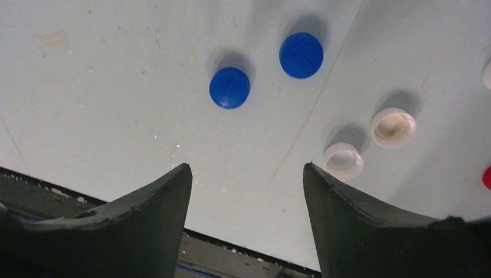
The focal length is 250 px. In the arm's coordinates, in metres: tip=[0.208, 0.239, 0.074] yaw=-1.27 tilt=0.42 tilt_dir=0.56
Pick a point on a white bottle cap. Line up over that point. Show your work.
White bottle cap: at (392, 127)
Going straight down, the gripper lands at: (256, 123)
Offset right in the image ≈ 0.109 m
Offset up in the image ≈ 0.001 m
Image right, in the arm's axes = (cos(yaw), sin(yaw)) = (cos(-1.27), sin(-1.27)) = (0.296, -0.955)
Image up, in the arm's axes = (-sin(yaw), cos(yaw)) = (0.955, 0.296)
Move = offset right · image right + offset up · image up = 0.109 · (0.296, -0.955) + 0.001 · (0.955, 0.296) = (0.033, -0.104) m
Target = tip + move = (0.208, 0.239) + (0.033, -0.104) = (0.241, 0.135) m
Length of the move = √(0.033² + (-0.104)²) = 0.109 m
Lined up to begin with (within 0.02 m)? 0.109 ≥ 0.02, so no
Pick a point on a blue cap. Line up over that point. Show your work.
Blue cap: at (300, 50)
Going straight down, the gripper lands at: (256, 123)
Offset right in the image ≈ 0.031 m
Offset up in the image ≈ 0.060 m
Image right, in the arm's axes = (cos(yaw), sin(yaw)) = (cos(-1.27), sin(-1.27)) = (0.296, -0.955)
Image up, in the arm's axes = (-sin(yaw), cos(yaw)) = (0.955, 0.296)
Move = offset right · image right + offset up · image up = 0.031 · (0.296, -0.955) + 0.060 · (0.955, 0.296) = (0.066, -0.012) m
Target = tip + move = (0.208, 0.239) + (0.066, -0.012) = (0.274, 0.227) m
Length of the move = √(0.066² + (-0.012)²) = 0.067 m
Lined up to begin with (within 0.02 m)? 0.067 ≥ 0.02, so no
